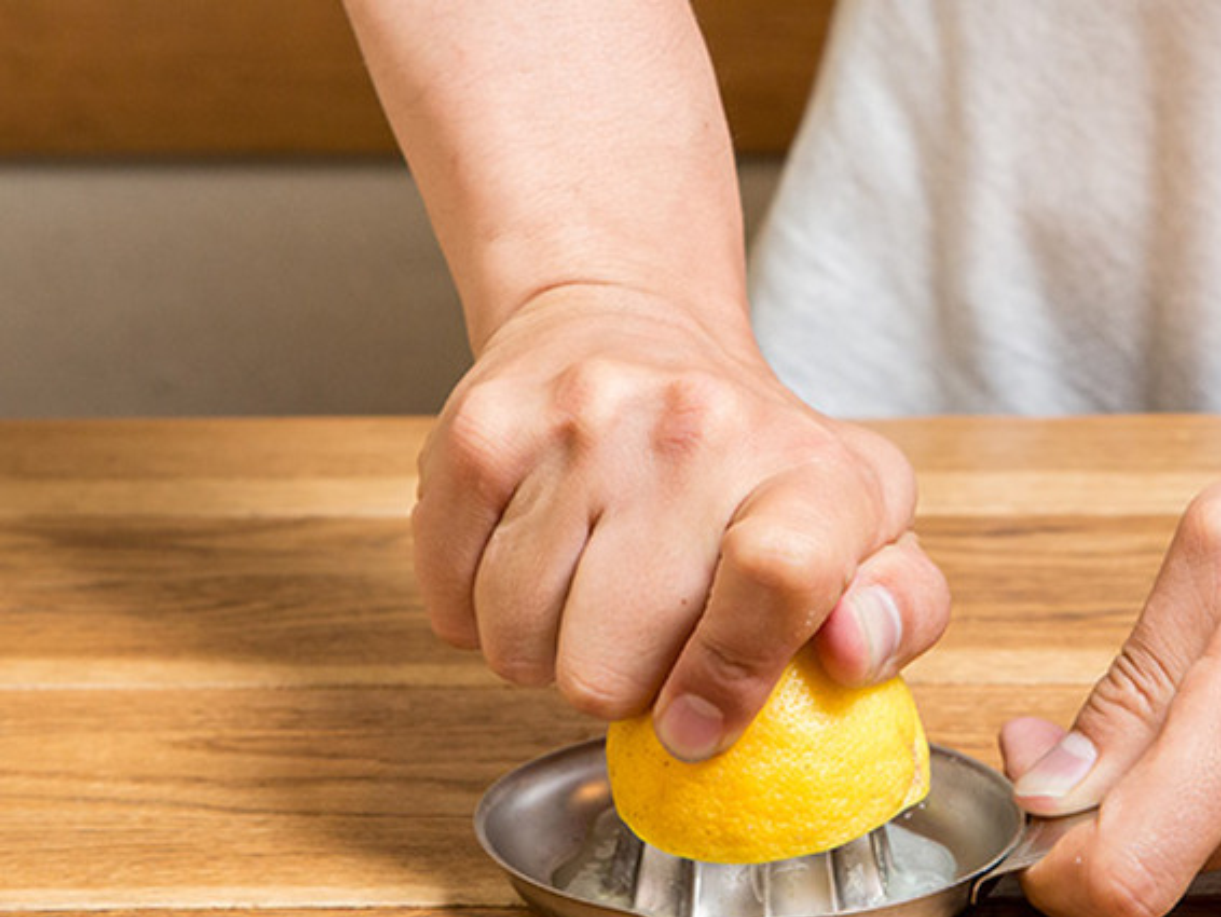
1. If I'm looking through this camera, how far away is the citrus juicer?
about 0.550 m
2. What distance is the lemon at pixel 779,773 from the camera at?
about 0.524 m
3. camera to point 279,866 distance pls
about 0.566 m
